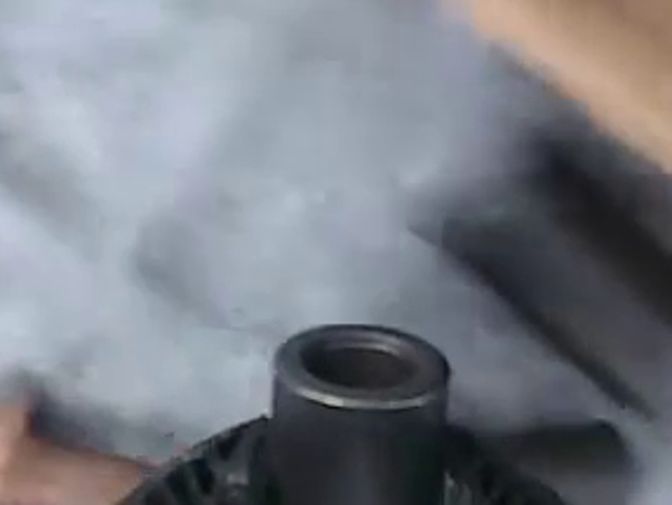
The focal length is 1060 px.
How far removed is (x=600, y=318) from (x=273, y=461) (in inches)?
2.21

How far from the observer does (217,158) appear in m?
0.148

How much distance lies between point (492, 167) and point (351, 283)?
2.6 centimetres

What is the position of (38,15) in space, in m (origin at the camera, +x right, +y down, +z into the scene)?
(-0.039, -0.031, 0.144)

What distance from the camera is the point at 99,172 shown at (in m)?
0.150

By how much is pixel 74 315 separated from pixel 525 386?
6.7 cm

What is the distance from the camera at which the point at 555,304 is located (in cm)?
15.0

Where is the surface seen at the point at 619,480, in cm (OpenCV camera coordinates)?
(4.4, 3.5, 16.2)

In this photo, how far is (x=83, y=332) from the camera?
15.8 cm

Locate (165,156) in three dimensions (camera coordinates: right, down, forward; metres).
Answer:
(-0.023, -0.013, 0.149)

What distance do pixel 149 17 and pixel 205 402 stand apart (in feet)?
0.184

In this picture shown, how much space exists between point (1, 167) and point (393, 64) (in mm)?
57

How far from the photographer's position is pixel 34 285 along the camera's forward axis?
15.6cm

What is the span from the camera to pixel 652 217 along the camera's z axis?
147 mm

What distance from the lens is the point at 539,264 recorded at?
148mm

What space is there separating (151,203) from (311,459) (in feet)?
0.172

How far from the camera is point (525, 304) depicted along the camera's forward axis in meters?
0.150

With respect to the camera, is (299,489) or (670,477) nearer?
(299,489)

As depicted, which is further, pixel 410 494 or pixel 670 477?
pixel 670 477

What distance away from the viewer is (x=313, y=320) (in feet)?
0.508
